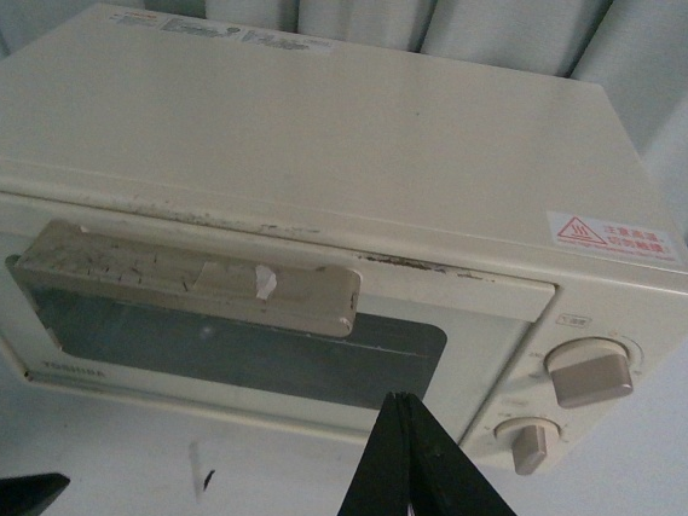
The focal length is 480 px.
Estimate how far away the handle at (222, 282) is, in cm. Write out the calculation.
Physical size ≈ 13.5 cm
Edges: (22, 253), (357, 303)
Size in pixels = √((357 - 22)² + (303 - 253)²) = 339 px
Depth = focal length × physical size / size in pixels = 480 × 13.5 / 339 = 19.1 cm
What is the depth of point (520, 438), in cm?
27.7
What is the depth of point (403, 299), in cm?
20.8
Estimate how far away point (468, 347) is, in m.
0.233
